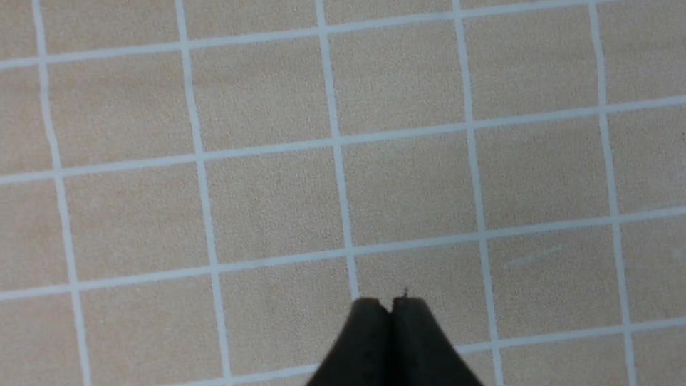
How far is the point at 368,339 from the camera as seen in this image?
98 mm

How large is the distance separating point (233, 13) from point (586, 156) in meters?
0.133

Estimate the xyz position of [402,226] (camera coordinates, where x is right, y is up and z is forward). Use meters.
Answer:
(0.021, -0.012, 0.226)

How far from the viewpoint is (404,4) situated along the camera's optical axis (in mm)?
223

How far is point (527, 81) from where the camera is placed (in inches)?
8.81

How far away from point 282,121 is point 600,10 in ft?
0.389

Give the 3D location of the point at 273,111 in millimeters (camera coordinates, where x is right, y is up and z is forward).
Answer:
(-24, 28, 224)

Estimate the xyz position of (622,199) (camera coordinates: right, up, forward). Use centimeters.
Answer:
(10.0, -0.2, 22.5)

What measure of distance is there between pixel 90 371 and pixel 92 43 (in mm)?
112

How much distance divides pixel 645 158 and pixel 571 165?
2.6 centimetres

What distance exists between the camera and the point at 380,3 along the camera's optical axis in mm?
223

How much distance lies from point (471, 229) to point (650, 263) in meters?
0.065

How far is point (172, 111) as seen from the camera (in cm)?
22.4

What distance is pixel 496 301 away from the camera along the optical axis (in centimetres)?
22.6

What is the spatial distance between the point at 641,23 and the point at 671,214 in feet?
0.225

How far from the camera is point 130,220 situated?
0.225 meters

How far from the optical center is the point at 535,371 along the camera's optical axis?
22.7 centimetres

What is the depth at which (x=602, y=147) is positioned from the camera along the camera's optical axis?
225 millimetres
